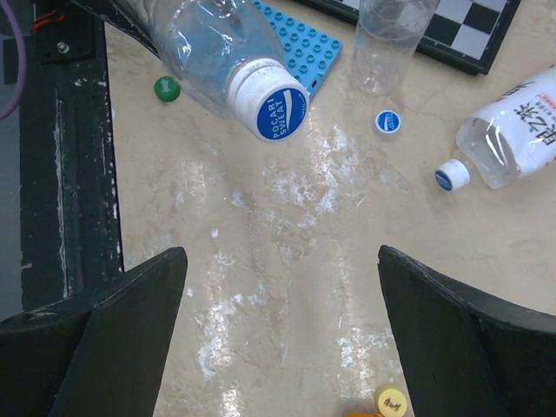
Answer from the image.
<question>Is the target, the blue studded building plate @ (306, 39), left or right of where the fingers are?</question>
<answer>Going by the photo, right.</answer>
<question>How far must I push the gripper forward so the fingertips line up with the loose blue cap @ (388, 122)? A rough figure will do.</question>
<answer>It's 0.25 m.</answer>
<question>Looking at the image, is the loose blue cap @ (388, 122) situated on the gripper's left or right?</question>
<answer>Right!</answer>
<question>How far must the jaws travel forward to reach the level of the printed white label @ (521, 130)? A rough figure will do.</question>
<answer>That'd be 0.19 m.</answer>
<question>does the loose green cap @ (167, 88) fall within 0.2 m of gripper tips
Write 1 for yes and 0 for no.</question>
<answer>0</answer>
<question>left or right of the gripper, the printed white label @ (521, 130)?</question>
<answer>It's right for the printed white label @ (521, 130).</answer>
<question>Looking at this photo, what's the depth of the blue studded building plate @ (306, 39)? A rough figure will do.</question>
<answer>Approximately 0.41 m.</answer>
